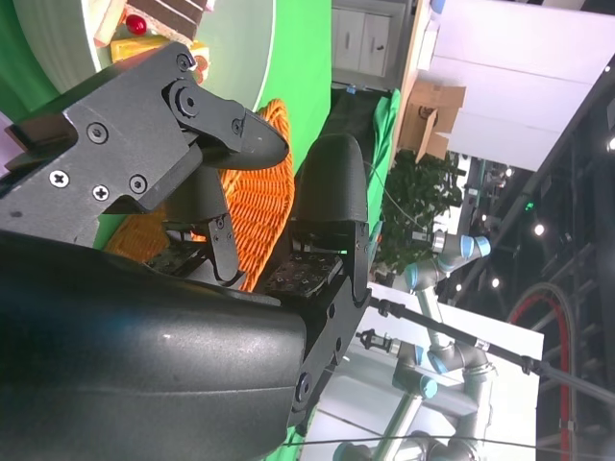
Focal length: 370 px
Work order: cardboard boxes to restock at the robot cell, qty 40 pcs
> Determine the distance from the point at pixel (235, 47) to the basket at pixel (264, 201). In meters, please. Leave out the unit.
0.22
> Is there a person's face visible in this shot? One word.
No
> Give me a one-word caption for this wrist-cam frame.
Robotics
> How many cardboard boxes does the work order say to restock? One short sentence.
The work order says to restock 40 pcs.
> closest to cam between the point at pixel (235, 47) and the basket at pixel (264, 201)?
point at pixel (235, 47)
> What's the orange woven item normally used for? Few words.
Holding or carrying things
> depth check: pixel (342, 66) vs pixel (554, 354), which is farther
pixel (554, 354)
